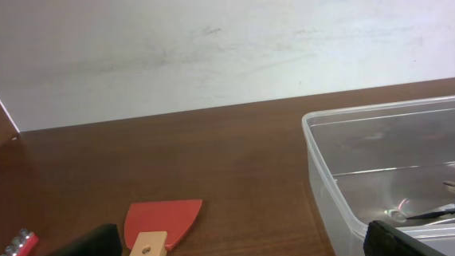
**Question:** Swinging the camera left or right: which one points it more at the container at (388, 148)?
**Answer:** right

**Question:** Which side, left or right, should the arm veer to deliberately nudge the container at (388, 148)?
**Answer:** right

